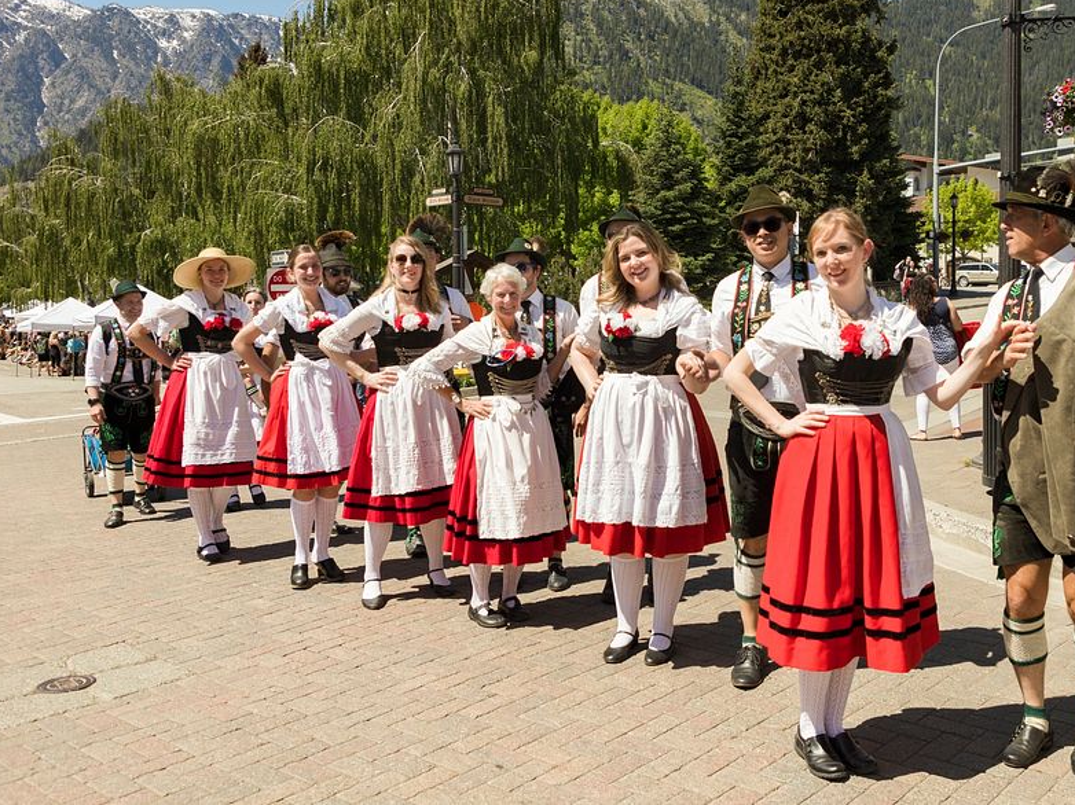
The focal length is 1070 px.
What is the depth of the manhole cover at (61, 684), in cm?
538.7
